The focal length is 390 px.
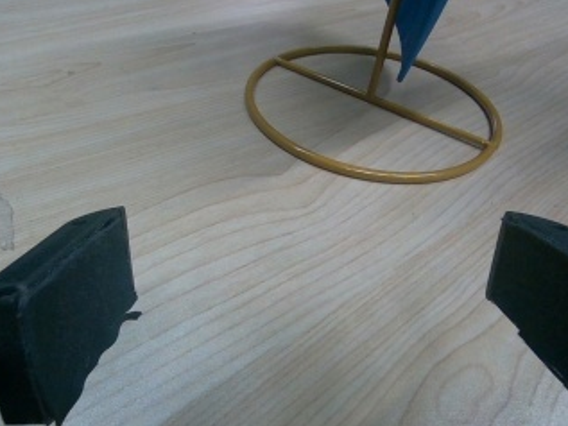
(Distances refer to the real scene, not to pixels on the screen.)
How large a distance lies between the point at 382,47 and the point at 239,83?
94 millimetres

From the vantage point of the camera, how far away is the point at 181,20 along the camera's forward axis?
0.332m

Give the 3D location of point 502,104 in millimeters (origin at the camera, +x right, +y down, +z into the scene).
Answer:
(150, -74, 269)

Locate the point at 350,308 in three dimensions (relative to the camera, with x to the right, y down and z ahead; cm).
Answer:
(2.5, 3.6, 14.5)

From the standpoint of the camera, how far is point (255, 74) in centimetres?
26.6

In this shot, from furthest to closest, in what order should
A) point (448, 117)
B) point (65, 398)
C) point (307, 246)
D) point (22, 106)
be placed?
point (448, 117), point (22, 106), point (307, 246), point (65, 398)

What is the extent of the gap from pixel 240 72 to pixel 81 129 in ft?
0.377

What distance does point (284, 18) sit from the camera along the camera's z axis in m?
0.353

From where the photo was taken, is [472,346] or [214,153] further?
[214,153]

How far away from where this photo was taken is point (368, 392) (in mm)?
124

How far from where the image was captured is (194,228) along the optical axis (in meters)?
0.167

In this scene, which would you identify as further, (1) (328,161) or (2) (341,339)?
(1) (328,161)

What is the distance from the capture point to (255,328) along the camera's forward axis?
136 millimetres

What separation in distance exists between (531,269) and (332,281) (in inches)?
3.36

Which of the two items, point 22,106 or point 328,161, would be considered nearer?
point 328,161

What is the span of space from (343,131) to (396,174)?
0.047 m

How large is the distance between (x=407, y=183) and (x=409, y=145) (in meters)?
0.034

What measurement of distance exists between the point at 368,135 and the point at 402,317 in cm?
11.9

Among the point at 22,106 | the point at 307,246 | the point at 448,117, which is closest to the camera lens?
the point at 307,246

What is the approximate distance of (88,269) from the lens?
0.076 m

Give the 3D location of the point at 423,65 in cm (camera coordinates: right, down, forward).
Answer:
(10.7, -11.3, 29.9)

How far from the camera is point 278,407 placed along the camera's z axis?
11.9 cm

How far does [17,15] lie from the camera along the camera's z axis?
1.023 ft
